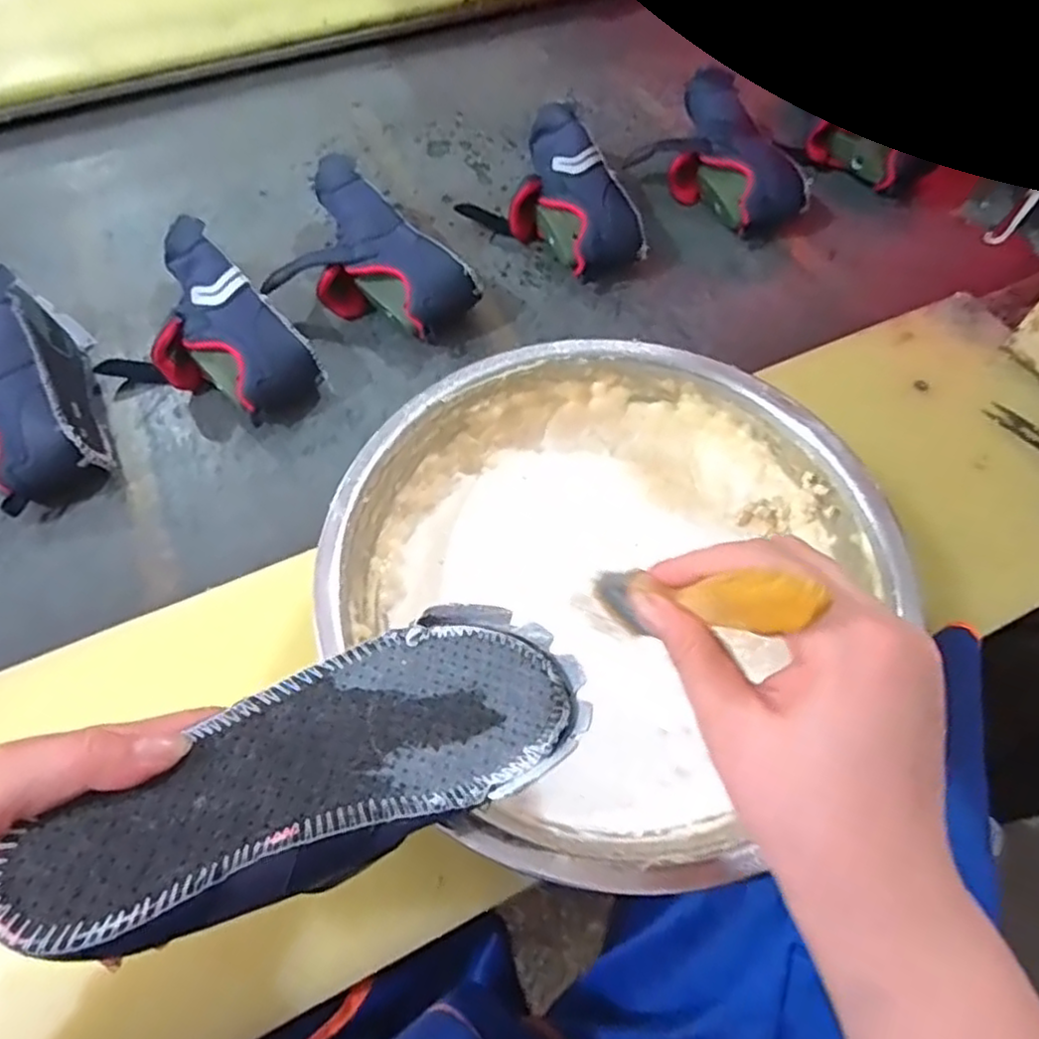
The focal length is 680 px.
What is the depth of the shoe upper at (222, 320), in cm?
62.7
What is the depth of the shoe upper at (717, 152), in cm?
78.5
